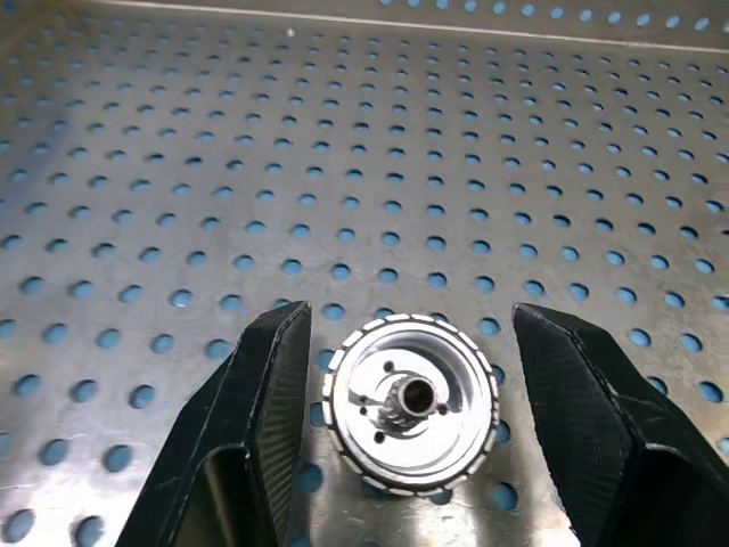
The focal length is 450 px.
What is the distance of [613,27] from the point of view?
0.24m

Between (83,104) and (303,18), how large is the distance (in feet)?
0.40

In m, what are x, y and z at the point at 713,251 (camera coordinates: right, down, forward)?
(0.126, -0.010, 0.157)

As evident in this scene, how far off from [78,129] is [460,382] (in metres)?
0.18

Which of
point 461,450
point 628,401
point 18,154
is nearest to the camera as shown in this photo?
point 628,401

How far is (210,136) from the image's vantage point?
0.602 ft

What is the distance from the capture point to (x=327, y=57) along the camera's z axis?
0.22 metres

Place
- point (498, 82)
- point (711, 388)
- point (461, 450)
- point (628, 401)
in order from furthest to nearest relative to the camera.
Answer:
point (498, 82)
point (711, 388)
point (461, 450)
point (628, 401)

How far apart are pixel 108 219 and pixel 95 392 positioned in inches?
2.52

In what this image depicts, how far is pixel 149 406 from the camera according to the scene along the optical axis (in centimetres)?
11.7

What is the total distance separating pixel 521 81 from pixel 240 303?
17.5cm

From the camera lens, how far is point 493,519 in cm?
10.5

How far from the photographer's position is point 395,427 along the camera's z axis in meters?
0.11

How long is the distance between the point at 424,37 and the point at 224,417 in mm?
234

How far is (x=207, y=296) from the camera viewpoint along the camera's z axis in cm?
13.6

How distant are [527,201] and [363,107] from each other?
0.274 ft

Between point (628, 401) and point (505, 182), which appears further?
point (505, 182)

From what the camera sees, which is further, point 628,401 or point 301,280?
point 301,280

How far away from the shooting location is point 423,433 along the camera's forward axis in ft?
0.35

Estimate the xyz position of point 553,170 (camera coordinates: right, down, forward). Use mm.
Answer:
(78, -43, 179)

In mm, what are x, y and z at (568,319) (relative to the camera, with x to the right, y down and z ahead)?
(41, 8, 88)

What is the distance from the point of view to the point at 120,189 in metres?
0.16
